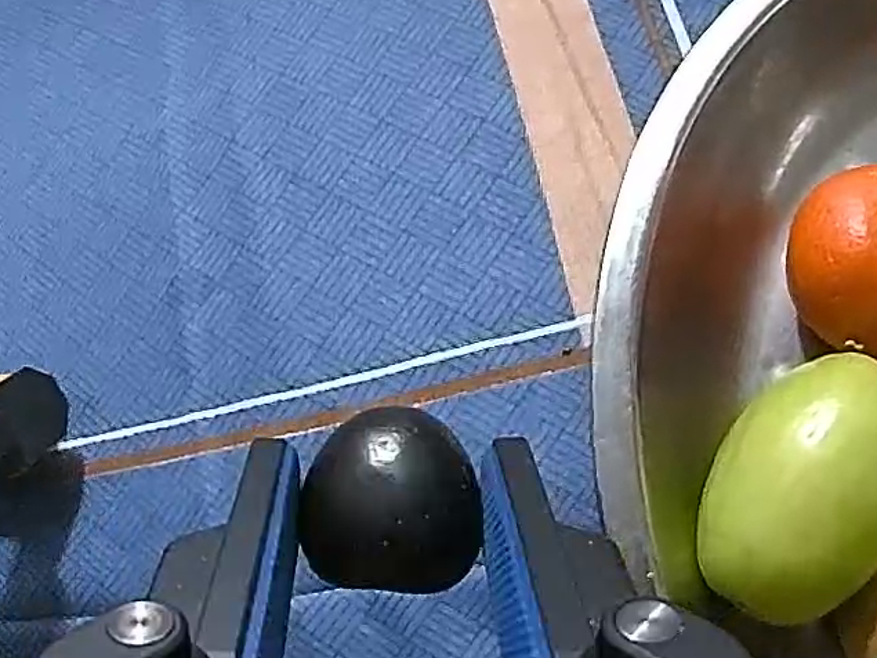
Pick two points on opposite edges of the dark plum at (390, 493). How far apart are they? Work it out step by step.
Real size ~ 2.7 cm
Opposite edges: (390, 407), (390, 592)
Size in the image = 592 - 407 = 185 px
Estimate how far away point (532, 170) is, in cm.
19.3
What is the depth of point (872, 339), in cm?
14.2
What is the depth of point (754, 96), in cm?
16.4
